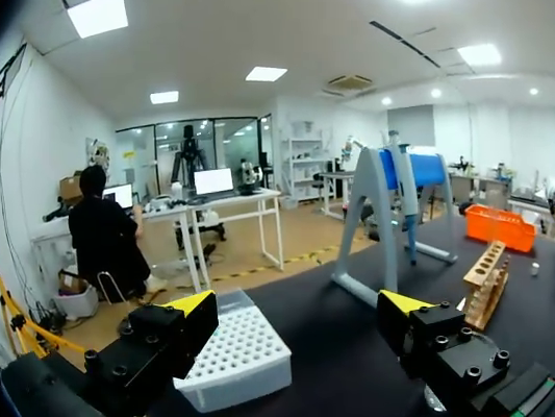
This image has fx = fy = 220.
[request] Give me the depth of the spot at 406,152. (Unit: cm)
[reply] Looks like 31.0 cm.
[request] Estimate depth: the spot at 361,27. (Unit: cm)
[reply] 181.3 cm, roughly.
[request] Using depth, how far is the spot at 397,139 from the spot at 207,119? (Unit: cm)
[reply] That's roughly 589.1 cm.
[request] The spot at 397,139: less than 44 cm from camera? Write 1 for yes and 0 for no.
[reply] 1
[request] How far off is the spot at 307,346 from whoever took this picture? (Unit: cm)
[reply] Around 27.4 cm.
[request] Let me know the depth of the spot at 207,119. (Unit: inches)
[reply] The spot at 207,119 sits about 210.8 in away.
